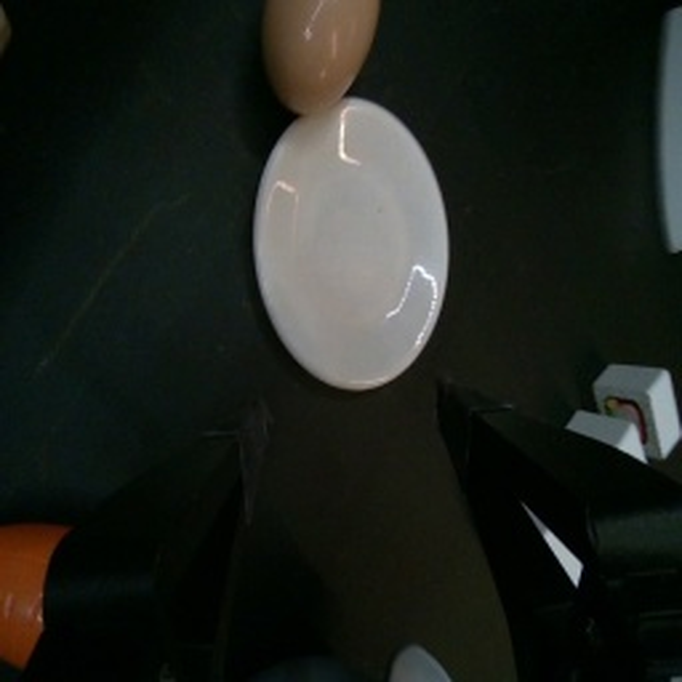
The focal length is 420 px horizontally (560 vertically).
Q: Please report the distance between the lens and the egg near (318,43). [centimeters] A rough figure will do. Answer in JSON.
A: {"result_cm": 16}
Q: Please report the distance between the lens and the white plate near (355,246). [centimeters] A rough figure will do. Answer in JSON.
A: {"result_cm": 21}
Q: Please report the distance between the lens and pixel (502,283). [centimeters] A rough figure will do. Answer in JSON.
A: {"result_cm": 27}
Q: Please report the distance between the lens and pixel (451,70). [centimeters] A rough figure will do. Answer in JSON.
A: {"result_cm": 25}
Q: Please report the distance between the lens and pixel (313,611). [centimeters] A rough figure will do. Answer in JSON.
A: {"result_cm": 21}
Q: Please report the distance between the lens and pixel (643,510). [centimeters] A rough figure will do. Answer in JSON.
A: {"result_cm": 7}
